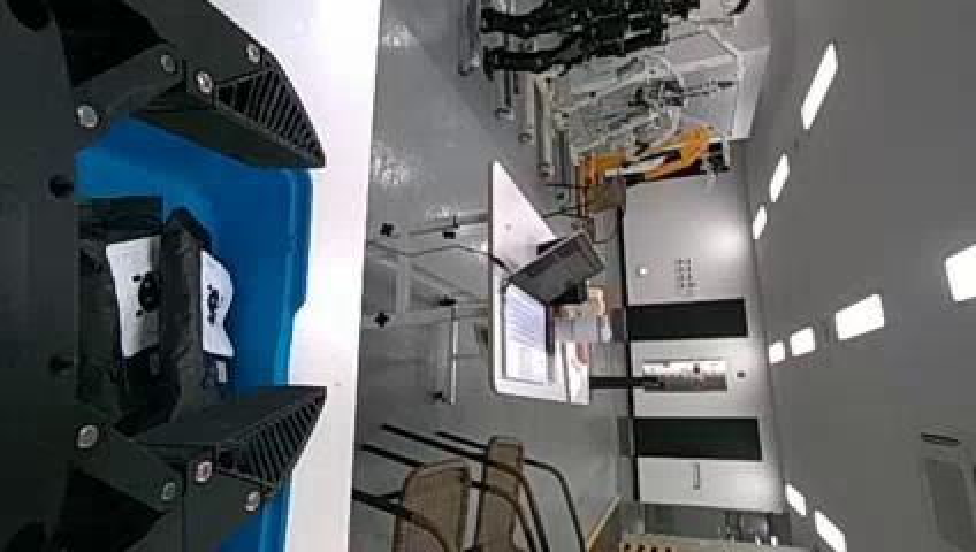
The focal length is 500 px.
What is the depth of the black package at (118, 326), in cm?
29.2
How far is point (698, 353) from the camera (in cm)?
817.6
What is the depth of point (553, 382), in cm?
160.8
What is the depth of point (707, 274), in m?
8.067
